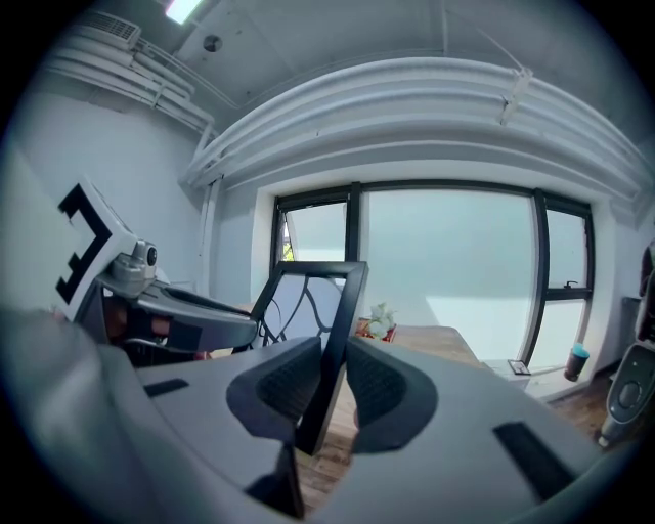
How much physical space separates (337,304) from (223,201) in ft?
7.186

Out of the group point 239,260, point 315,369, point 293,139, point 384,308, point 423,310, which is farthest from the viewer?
point 239,260

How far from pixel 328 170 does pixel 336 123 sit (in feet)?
1.140

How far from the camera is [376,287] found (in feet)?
4.166

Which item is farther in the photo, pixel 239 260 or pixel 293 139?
pixel 239 260

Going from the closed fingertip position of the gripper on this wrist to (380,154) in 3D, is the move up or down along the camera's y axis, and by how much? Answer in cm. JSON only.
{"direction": "up", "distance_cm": 79.0}

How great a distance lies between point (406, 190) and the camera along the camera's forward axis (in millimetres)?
1169

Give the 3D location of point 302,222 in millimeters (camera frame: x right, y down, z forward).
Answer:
(-326, -410, 1656)

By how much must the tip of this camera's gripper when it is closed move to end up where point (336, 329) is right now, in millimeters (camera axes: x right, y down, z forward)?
(10, 2, 9)

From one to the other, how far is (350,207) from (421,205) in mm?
592

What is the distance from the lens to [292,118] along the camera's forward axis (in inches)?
30.84

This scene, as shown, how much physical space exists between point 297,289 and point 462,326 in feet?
4.804

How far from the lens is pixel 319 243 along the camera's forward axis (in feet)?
5.242

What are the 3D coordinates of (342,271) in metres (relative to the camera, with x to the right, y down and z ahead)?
(0.009, 0.011, 0.138)

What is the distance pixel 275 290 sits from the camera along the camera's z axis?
0.495 ft

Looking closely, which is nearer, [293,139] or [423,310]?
[293,139]

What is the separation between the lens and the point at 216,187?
4.768 ft

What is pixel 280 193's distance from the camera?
5.036 feet

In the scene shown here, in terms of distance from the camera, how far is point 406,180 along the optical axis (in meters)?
1.117

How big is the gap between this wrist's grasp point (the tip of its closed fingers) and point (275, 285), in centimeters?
7.5

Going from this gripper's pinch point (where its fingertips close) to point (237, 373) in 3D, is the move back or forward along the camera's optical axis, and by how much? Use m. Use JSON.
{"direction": "back", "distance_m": 0.054}

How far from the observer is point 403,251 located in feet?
3.896

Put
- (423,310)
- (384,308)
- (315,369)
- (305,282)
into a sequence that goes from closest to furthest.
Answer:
(315,369) < (305,282) < (384,308) < (423,310)

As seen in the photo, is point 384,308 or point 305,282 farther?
point 384,308

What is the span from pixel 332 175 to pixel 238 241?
113.3 centimetres

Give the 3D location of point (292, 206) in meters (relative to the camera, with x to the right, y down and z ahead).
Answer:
(-0.416, -0.560, 1.536)

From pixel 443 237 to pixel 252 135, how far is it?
1.688 m
